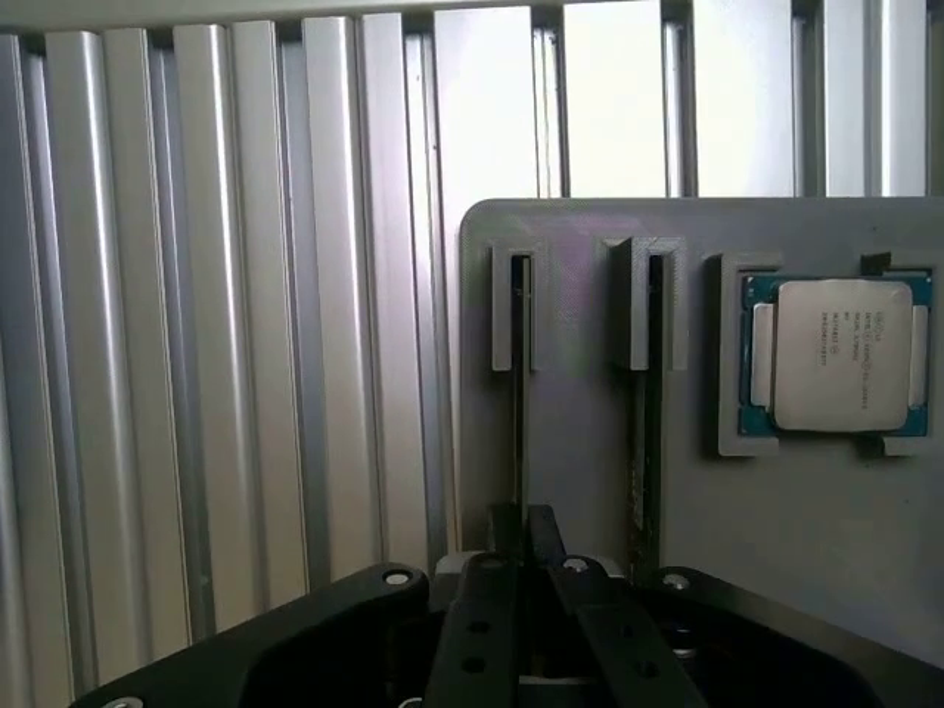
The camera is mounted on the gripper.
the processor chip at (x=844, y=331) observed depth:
15.7 cm
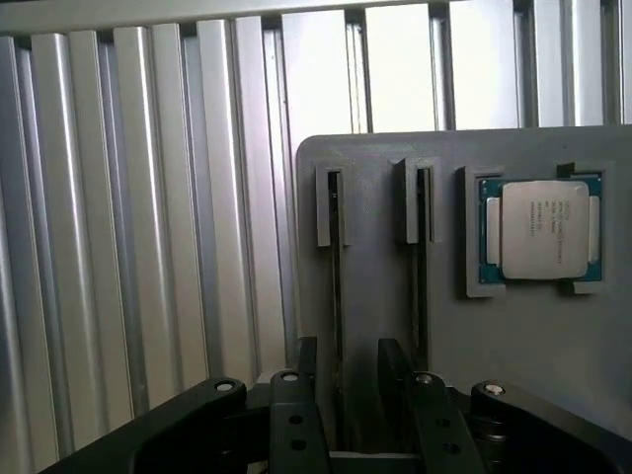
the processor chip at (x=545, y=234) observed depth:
16.5 cm
